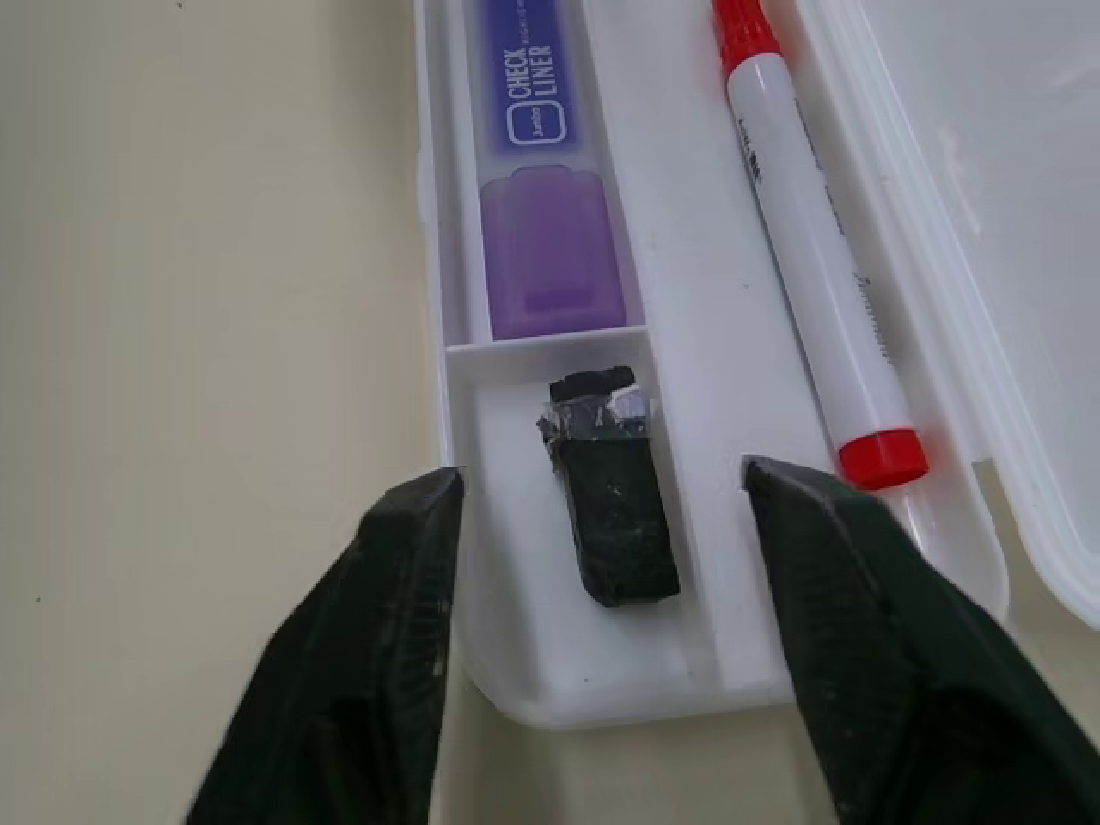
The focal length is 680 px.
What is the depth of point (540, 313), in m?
0.13
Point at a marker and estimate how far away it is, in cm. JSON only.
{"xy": [877, 442], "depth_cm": 12.4}
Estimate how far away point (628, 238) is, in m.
0.15
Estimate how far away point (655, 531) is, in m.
0.12
